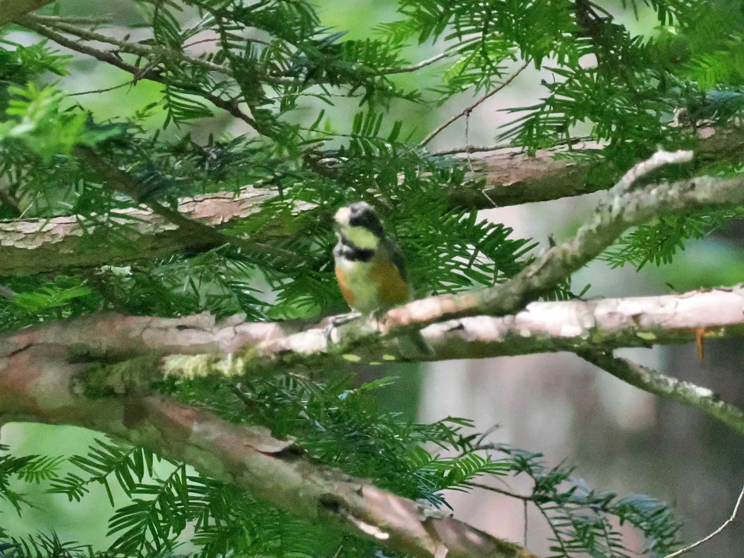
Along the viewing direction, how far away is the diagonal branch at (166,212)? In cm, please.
Somewhere near 68.0 cm.
